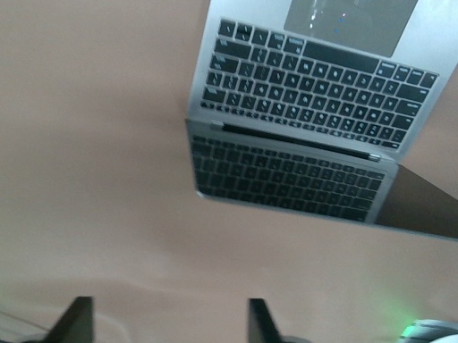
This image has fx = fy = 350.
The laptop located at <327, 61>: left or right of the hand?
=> Hmm, right.
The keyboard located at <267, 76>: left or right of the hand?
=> Hmm, right.
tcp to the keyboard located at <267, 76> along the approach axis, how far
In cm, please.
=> 25.3cm ahead.
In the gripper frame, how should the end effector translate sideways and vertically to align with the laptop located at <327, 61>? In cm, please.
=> Move 16.6cm right and 17.9cm up.
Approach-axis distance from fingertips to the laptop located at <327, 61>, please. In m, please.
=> Around 0.250m forward.
